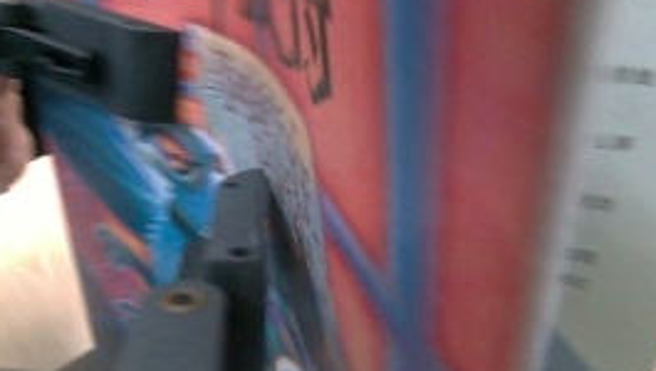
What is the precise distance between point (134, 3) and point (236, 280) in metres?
0.080

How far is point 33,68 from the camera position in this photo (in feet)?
0.415

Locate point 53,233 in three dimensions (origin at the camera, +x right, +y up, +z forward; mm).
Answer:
(-224, -40, 414)

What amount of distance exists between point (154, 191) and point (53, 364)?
0.781 ft

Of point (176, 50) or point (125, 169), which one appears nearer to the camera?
point (176, 50)

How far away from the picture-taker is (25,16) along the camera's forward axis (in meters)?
0.123

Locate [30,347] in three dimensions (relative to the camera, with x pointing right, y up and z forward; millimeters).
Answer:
(-191, -105, 325)

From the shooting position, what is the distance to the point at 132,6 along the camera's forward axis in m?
0.122

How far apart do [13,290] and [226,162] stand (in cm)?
33.1

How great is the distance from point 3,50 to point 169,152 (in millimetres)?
48

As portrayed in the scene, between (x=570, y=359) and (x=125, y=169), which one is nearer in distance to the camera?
(x=570, y=359)

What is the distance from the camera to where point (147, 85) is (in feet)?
0.390

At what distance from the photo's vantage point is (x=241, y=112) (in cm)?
11.3

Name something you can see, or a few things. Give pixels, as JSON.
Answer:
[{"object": "cover", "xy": [451, 107]}]

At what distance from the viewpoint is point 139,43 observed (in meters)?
0.114

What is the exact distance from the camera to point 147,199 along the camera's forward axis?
0.144m

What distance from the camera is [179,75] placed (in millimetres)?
122

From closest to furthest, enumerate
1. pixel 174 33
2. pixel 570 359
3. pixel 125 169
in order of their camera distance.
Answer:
pixel 570 359
pixel 174 33
pixel 125 169
